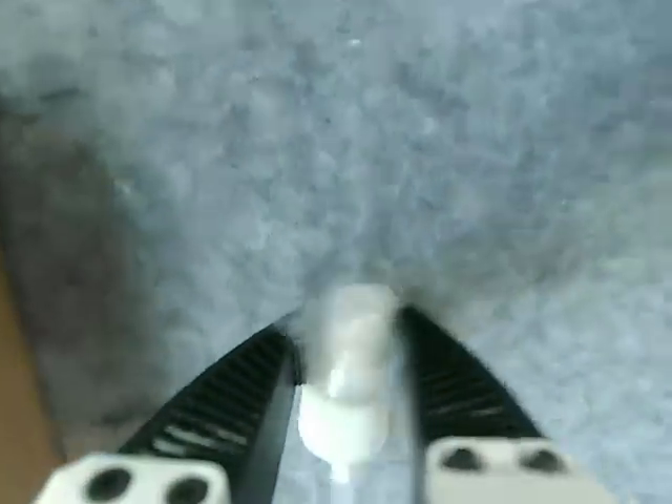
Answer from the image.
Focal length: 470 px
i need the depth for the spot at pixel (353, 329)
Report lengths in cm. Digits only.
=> 11.5
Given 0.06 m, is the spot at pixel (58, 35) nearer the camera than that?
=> No.
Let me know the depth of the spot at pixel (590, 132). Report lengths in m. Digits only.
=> 0.100
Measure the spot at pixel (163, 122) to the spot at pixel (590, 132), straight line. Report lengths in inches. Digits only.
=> 3.5
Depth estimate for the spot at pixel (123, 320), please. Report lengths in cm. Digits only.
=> 11.9
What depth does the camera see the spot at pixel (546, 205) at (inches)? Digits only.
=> 4.2
